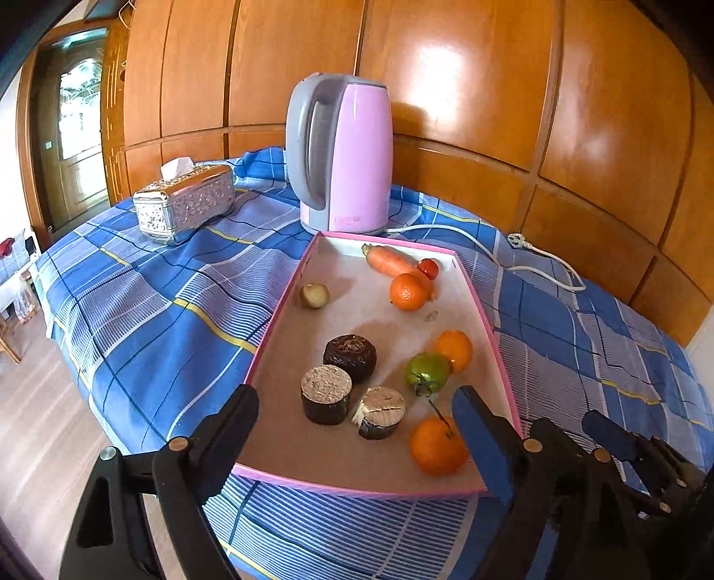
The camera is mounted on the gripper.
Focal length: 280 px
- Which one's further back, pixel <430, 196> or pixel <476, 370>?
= pixel <430, 196>
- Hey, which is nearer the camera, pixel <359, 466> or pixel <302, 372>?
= pixel <359, 466>
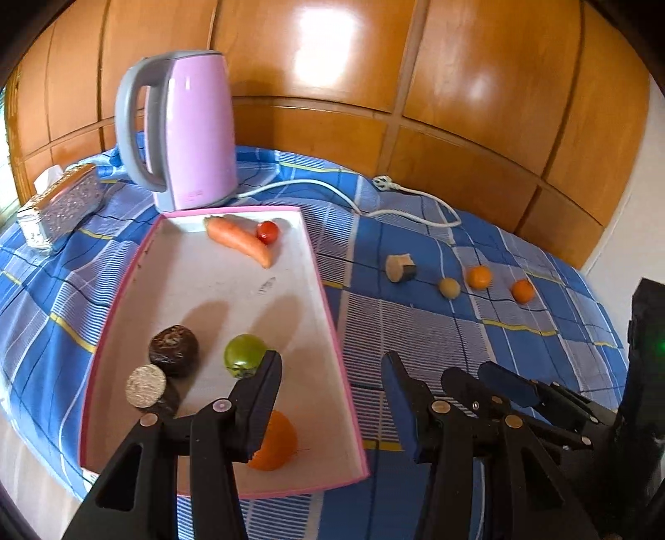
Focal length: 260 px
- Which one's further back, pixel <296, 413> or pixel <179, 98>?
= pixel <179, 98>
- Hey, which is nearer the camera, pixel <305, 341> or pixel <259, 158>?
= pixel <305, 341>
